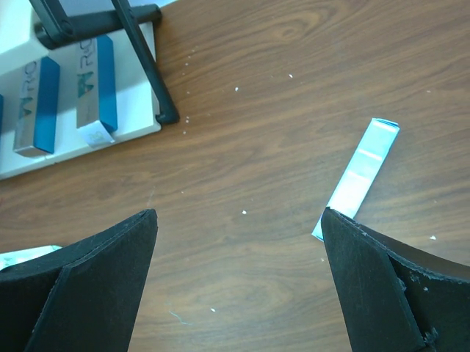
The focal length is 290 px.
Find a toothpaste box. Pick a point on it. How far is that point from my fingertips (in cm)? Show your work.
Where the fingertips would meet: pixel (238, 215), depth: about 14.9 cm
Toothpaste box: pixel (97, 110), depth: about 44.3 cm
Ahead = object depth - fingertip depth = 44.3 - 14.9 = 29.4 cm
Right of the fingertips: about -22.0 cm
Down from the fingertips: about -12.6 cm
Distance = sqrt(ahead^2 + right^2 + down^2) = sqrt(29.4^2 + (-22.0)^2 + (-12.6)^2) = 38.8 cm
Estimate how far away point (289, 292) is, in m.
0.368
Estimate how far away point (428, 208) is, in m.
0.339
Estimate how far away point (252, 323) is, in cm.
37.4
